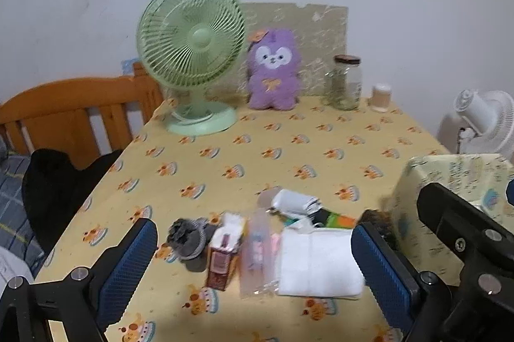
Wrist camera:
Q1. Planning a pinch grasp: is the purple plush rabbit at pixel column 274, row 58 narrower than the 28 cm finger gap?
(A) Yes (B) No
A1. A

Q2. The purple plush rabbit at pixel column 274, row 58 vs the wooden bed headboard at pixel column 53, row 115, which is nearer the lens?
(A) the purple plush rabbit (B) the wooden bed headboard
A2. A

